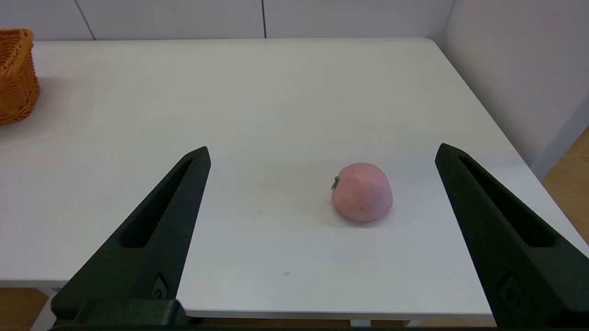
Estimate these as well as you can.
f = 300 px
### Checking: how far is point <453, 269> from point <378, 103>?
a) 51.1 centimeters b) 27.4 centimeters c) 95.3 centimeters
b

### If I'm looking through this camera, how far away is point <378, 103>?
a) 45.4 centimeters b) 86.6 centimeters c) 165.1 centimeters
a

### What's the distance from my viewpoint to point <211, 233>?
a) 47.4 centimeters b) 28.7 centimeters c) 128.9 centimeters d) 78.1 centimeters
b

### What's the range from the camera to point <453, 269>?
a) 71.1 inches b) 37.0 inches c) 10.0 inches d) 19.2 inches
c

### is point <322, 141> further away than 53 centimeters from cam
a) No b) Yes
a

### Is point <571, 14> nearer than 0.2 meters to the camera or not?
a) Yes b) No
b

